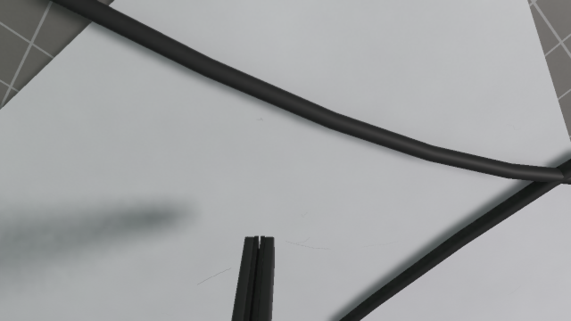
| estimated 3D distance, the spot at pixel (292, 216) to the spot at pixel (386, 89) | 64 millimetres. |
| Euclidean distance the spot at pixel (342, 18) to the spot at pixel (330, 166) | 54 millimetres. |
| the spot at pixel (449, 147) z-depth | 130 millimetres. |
